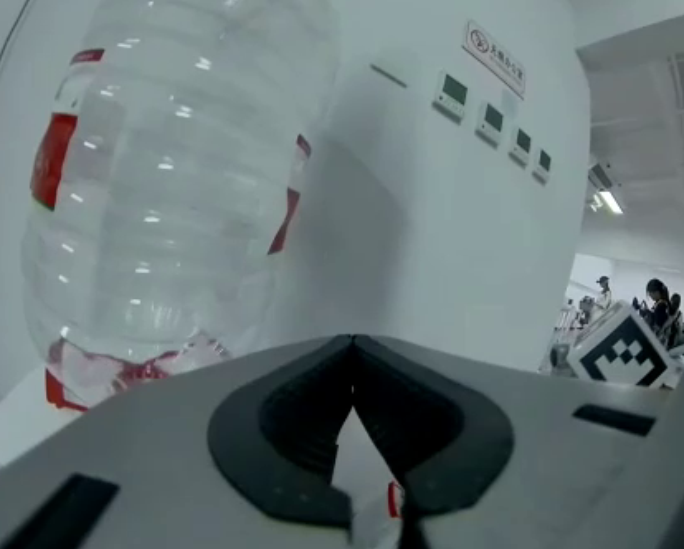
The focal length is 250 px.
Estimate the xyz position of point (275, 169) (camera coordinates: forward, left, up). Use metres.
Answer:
(0.156, 0.047, 0.070)

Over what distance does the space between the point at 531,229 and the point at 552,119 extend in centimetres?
37.5

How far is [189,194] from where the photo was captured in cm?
12.4

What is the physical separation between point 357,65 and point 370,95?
0.062 meters

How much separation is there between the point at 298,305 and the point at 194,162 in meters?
0.327

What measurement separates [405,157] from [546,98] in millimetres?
603

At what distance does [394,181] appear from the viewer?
0.420 metres

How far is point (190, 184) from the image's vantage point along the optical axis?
0.402 feet

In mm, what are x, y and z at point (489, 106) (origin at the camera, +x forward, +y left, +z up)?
(443, -354, 381)

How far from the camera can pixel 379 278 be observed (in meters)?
0.460

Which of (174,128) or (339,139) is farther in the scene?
(339,139)

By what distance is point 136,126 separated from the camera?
0.327 feet

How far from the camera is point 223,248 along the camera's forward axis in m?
0.153

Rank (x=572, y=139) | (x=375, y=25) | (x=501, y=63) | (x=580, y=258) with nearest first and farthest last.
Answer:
(x=375, y=25), (x=501, y=63), (x=572, y=139), (x=580, y=258)

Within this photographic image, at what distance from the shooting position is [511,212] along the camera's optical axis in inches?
21.27

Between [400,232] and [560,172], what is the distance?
2.115ft

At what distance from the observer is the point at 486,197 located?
1.643 feet

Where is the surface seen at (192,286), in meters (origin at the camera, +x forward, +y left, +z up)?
(0.161, 0.102, -0.012)

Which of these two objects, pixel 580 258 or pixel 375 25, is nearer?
pixel 375 25

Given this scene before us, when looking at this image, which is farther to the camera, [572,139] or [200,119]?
[572,139]

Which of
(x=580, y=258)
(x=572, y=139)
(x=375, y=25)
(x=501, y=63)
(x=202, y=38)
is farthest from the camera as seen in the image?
(x=580, y=258)

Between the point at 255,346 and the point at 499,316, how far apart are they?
59.4cm

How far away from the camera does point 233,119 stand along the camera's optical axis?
4.82 inches
